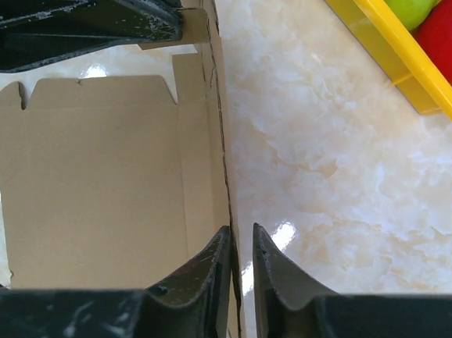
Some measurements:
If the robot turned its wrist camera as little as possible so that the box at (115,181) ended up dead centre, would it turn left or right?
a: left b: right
a
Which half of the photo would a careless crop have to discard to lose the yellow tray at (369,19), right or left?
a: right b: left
a
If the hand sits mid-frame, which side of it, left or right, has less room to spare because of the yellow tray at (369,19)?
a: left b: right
b
